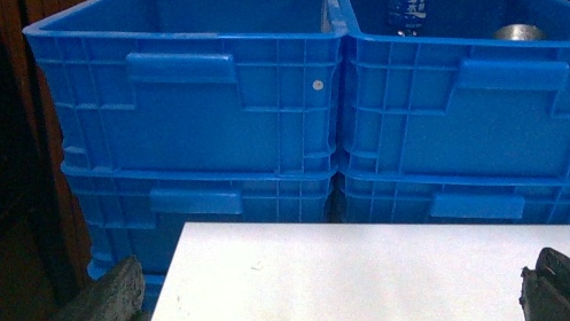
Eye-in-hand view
What is the Euclidean distance from the gripper fingertips to the stacked blue crates located at (197, 78)? Use mm. Answer in JSON.
Answer:
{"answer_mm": 371}
